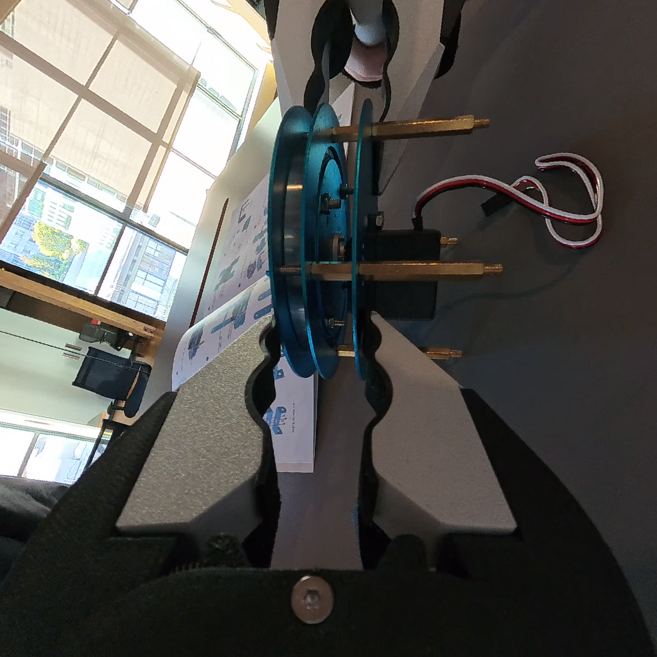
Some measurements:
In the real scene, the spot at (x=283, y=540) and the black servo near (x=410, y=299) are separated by 17.6 cm, point to point.
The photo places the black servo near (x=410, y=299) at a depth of 16.3 cm.
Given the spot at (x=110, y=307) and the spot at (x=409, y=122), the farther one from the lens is the spot at (x=110, y=307).
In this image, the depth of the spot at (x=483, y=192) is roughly 21.0 cm.
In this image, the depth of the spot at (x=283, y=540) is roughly 22.5 cm.
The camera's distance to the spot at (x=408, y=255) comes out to 16.1 cm.
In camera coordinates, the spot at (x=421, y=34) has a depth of 16.1 cm.
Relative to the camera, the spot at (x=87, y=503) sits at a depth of 6.4 cm.
